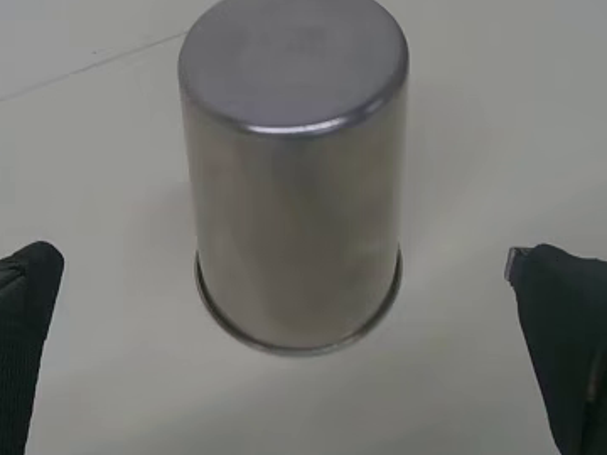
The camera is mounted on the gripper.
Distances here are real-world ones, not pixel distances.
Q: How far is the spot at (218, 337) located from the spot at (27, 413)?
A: Roughly 10.9 cm.
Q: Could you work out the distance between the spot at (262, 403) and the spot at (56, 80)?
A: It comes to 15.4 cm.
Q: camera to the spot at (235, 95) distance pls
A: Approximately 14.2 cm.
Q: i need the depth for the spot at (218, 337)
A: I'd estimate 19.1 cm.
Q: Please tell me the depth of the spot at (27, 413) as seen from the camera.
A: I'd estimate 8.3 cm.
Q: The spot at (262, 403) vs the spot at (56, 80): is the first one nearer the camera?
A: Yes
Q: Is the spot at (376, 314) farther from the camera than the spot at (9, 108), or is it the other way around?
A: The spot at (9, 108) is the more distant one.
